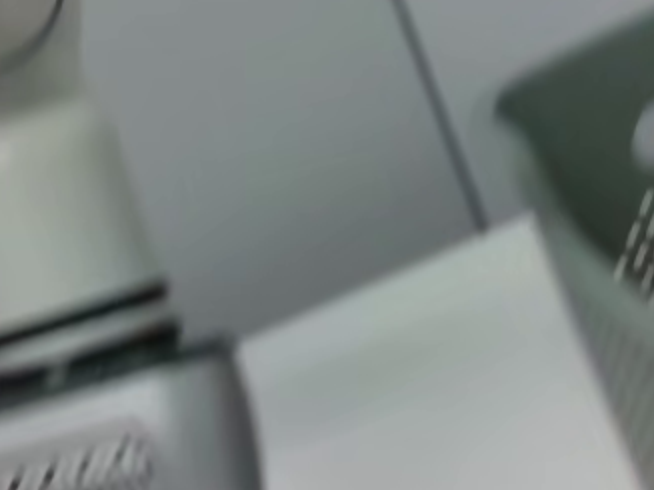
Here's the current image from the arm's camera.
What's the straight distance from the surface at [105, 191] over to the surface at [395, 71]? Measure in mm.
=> 491 millimeters
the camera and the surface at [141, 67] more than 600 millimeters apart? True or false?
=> true
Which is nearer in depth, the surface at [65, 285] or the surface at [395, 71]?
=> the surface at [65, 285]
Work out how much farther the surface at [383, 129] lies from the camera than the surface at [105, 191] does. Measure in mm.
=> 482 millimeters
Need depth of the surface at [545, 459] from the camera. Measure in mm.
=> 562 millimeters
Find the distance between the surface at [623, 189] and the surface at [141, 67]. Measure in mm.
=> 402 millimeters
